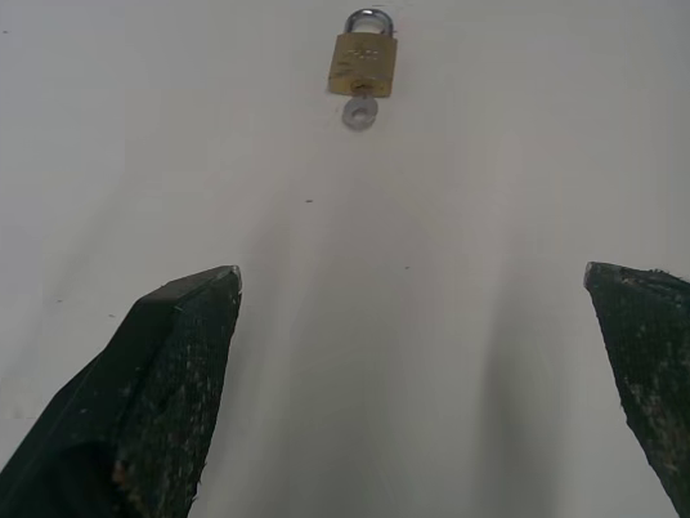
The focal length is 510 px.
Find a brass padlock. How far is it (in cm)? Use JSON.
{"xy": [362, 71], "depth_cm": 17.8}
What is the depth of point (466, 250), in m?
0.158
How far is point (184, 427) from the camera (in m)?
0.072
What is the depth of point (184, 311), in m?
0.075
